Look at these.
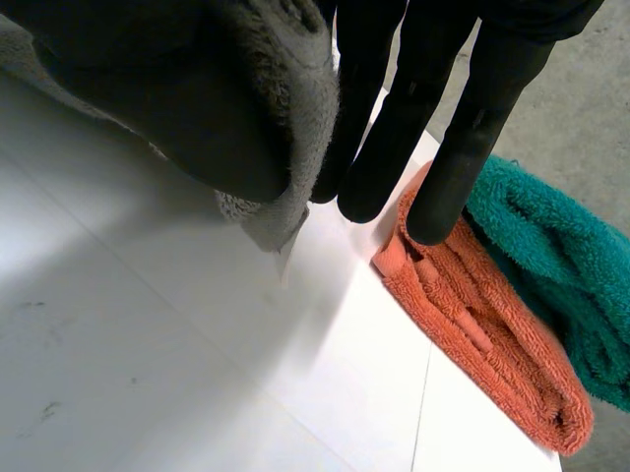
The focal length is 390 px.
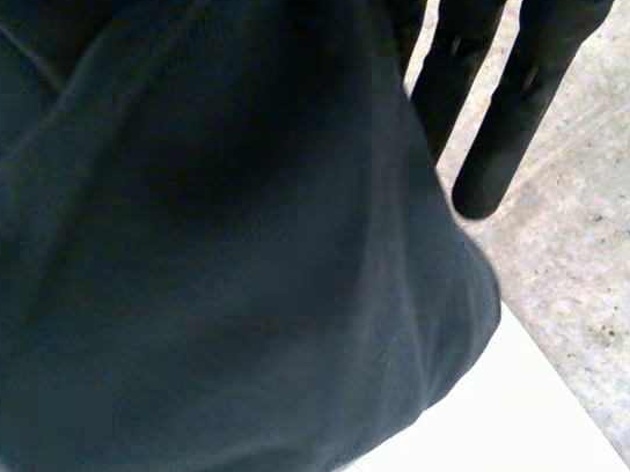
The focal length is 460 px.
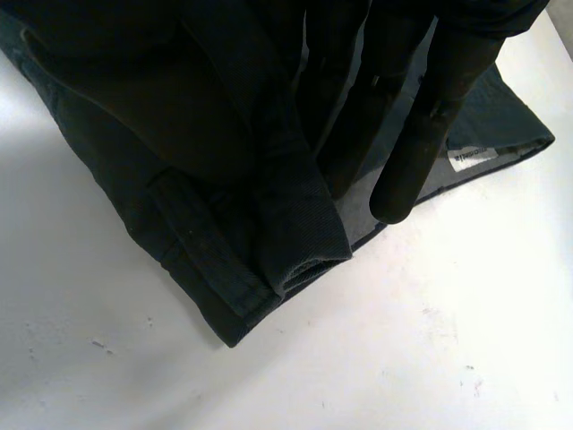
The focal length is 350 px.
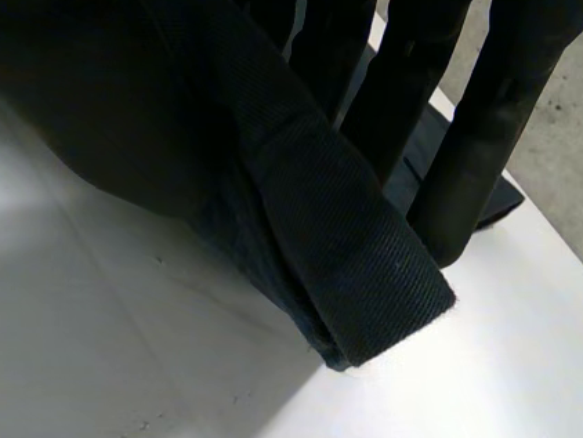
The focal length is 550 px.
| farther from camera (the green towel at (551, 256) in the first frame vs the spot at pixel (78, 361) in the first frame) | the green towel at (551, 256) in the first frame |
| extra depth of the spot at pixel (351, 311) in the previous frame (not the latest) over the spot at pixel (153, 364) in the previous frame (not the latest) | 0.051 m |
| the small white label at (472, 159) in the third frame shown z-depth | 0.273 m |
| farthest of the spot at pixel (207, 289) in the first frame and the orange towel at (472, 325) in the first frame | the orange towel at (472, 325) in the first frame |
